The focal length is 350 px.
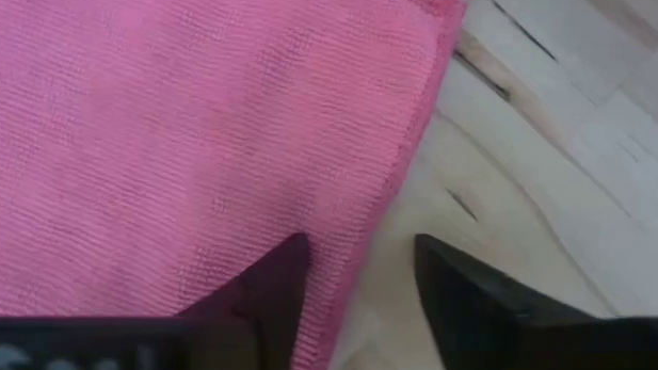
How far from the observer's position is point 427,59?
0.328ft

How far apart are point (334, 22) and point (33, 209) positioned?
0.105 m

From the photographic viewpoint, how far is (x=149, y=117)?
103 mm

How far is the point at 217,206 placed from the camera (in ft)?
0.332

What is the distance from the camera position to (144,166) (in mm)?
102

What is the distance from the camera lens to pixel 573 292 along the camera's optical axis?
9.7 centimetres

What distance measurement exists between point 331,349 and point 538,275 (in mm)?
62

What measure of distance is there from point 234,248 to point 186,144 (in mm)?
34

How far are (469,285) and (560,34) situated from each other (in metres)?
0.080

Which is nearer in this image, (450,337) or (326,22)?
(450,337)

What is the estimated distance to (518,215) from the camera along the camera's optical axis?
0.322 ft

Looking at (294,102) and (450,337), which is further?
(294,102)

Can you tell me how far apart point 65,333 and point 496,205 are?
99 millimetres

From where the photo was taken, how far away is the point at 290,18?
102 mm

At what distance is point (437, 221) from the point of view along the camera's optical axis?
0.099 metres

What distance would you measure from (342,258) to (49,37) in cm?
11.0

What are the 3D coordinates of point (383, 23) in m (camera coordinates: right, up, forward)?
(0.016, 0.047, 0.102)

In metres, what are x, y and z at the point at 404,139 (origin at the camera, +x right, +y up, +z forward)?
(0.022, 0.013, 0.099)

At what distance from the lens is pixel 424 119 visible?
9.9 centimetres

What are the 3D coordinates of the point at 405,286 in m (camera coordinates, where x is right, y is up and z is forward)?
(0.022, -0.029, 0.098)
